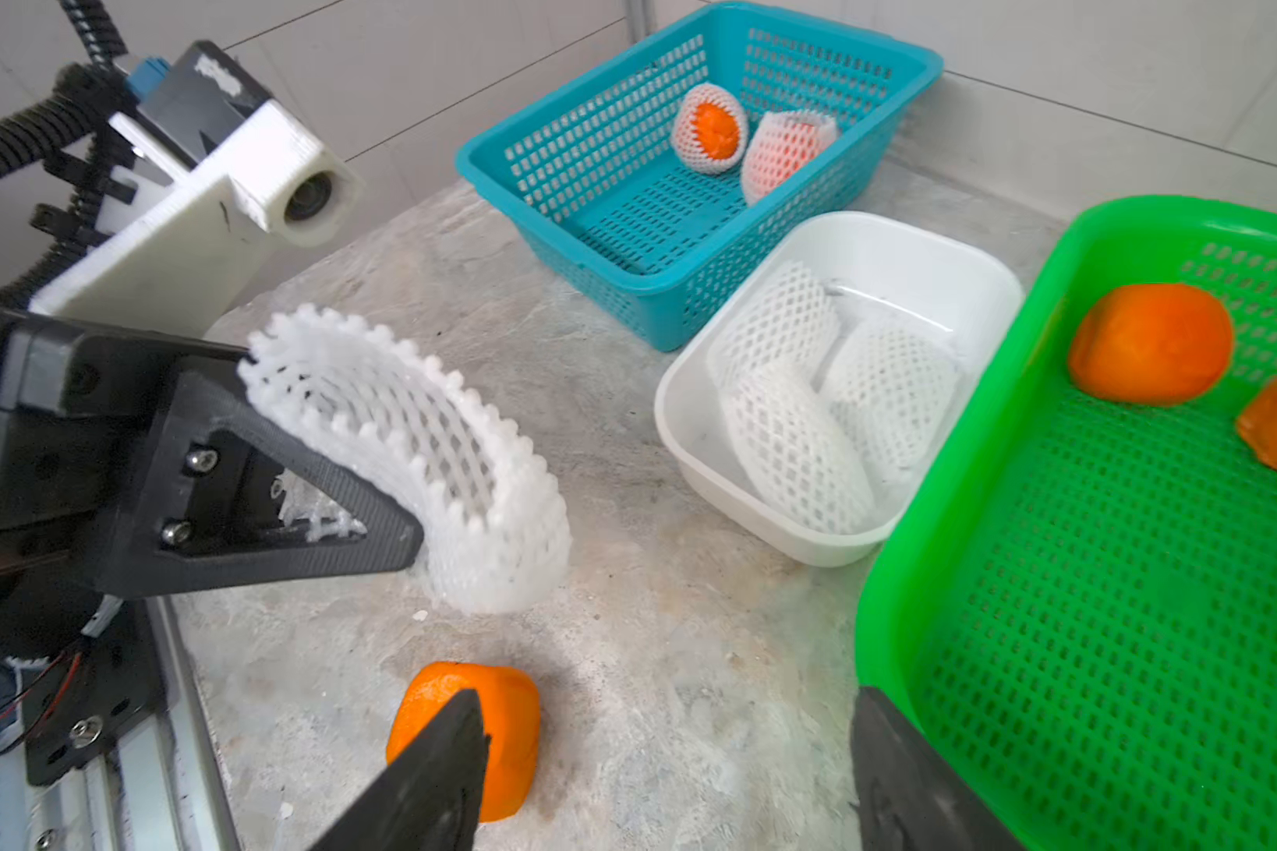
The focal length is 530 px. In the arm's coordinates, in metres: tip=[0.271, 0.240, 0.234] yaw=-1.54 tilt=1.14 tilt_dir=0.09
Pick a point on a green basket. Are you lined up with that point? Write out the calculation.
Green basket: pixel (1101, 634)
Spot straight below the gripper: (713, 808)
Gap right in the image ≈ 0.213 m
Gap up in the image ≈ 0.072 m
Image right, in the arm's axes = (cos(yaw), sin(yaw)) = (cos(-1.54), sin(-1.54)) = (0.031, -1.000)
Image up, in the arm's axes = (-sin(yaw), cos(yaw)) = (1.000, 0.031)
Move = gap right * image right + gap up * image up = 0.213 * (0.031, -1.000) + 0.072 * (1.000, 0.031) = (0.079, -0.211) m
New position = tip + move = (0.271, 0.240) + (0.079, -0.211) = (0.350, 0.029) m
Distance to move = sqrt(0.079^2 + (-0.211)^2) = 0.225 m
Lined up (within 0.02 m)? 0.225 >= 0.02, so no
